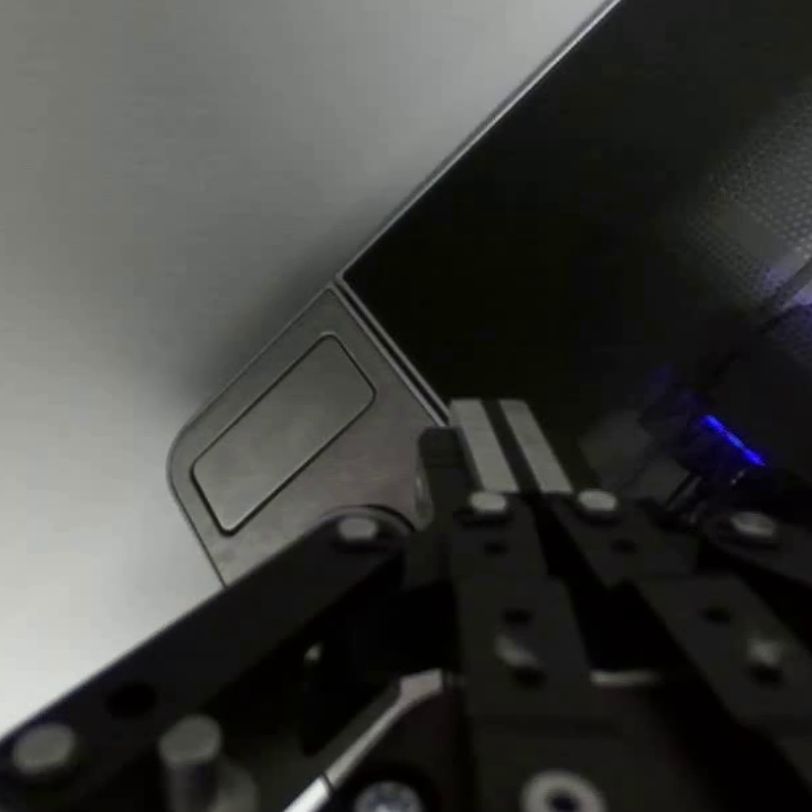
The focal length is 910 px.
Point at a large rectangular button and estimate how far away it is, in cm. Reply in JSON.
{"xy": [282, 435], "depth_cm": 25.5}
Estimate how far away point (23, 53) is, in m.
0.182
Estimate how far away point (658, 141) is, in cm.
22.6
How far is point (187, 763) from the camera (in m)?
0.083
